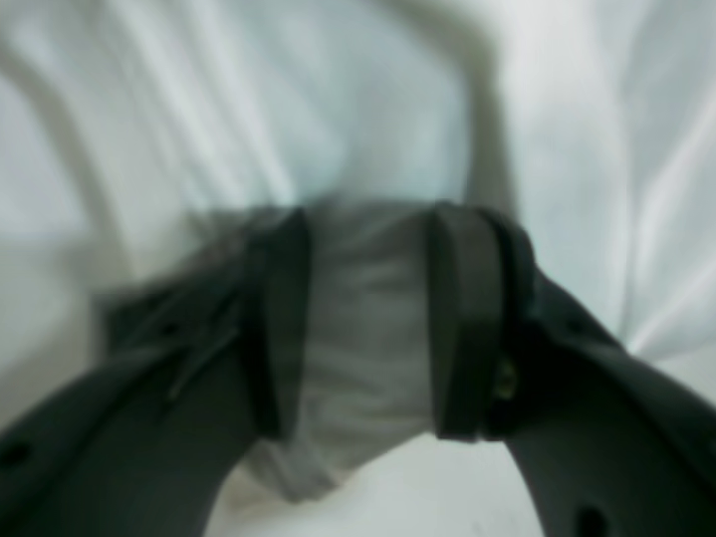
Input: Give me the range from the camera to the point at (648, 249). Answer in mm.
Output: 120 millimeters
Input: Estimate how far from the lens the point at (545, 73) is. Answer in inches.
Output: 4.4 inches
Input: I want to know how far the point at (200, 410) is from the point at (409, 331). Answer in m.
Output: 0.049 meters
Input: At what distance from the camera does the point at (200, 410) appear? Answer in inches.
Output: 3.2 inches
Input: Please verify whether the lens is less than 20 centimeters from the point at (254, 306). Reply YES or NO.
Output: YES
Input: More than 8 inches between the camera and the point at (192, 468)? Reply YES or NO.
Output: NO
